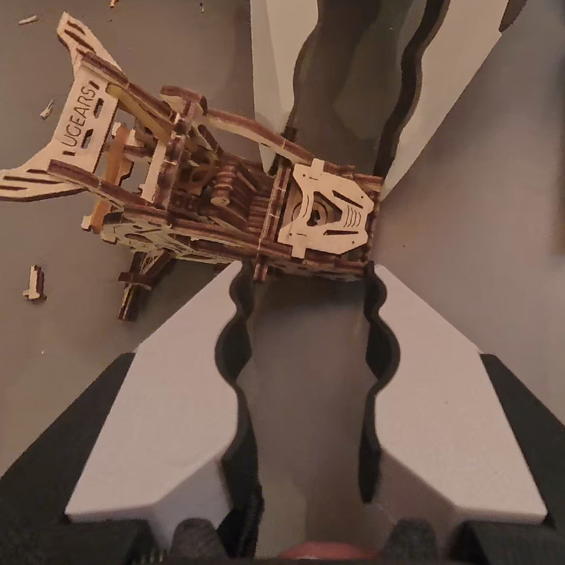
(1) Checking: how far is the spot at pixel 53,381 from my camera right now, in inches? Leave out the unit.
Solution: 7.0
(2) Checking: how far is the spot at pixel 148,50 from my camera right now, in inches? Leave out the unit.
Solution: 8.9
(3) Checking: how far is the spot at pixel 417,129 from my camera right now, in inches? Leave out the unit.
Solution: 5.7
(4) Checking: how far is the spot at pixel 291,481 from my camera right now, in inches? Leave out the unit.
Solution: 5.6
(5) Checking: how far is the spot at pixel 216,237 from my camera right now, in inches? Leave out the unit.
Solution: 5.3
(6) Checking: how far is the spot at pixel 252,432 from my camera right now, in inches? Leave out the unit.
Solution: 5.4
